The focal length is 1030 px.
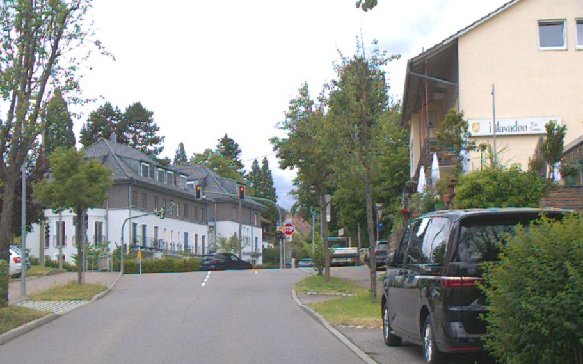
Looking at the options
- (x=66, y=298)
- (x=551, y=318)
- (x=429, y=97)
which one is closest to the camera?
(x=551, y=318)

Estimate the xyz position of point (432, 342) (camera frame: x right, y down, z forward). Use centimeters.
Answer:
(173, 188, 1271)

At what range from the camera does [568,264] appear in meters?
9.02

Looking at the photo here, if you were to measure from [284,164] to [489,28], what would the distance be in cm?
1102

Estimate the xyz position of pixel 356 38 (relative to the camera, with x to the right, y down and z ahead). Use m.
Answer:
(1.42, -2.97, 22.78)

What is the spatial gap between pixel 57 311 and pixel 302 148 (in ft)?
36.3

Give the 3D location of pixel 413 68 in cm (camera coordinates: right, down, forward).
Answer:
(489, -434, 4207)

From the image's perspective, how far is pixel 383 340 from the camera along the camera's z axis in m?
16.5

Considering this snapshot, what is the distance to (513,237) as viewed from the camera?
9615 mm

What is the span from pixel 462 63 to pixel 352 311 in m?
22.6

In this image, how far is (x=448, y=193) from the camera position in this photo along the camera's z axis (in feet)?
101

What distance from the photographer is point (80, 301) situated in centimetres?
2907

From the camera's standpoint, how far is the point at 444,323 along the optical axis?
11.8m

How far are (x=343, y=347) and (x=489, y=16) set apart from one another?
27.5 m

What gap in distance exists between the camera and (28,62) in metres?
22.3

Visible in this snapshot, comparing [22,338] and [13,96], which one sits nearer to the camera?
[22,338]

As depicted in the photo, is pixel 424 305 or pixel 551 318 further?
pixel 424 305

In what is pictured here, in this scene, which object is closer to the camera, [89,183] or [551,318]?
[551,318]

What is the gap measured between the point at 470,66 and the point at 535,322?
33.0 meters

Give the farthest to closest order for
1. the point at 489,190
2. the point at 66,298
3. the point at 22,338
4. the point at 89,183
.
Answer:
1. the point at 89,183
2. the point at 66,298
3. the point at 489,190
4. the point at 22,338

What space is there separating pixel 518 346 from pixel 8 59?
1667 centimetres

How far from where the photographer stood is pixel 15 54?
20940 mm

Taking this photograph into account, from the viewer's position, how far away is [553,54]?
134 ft
